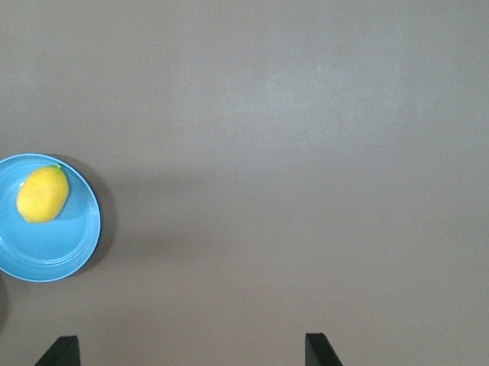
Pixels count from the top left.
finger alignment to the lemon:
Left by 0.23 metres, then up by 0.02 metres
the lemon forward distance from tips along the gripper's pointing direction:
0.37 metres
